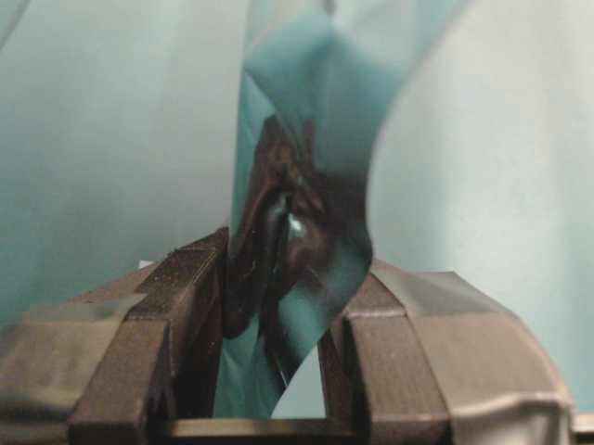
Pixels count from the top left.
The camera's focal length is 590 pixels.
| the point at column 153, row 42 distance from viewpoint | 7.4 in |
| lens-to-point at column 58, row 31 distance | 7.3 in |
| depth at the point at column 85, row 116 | 6.9 in |
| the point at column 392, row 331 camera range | 3.0 in |
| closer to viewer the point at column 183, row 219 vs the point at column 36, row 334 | the point at column 36, row 334 |
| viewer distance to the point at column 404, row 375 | 2.7 in |
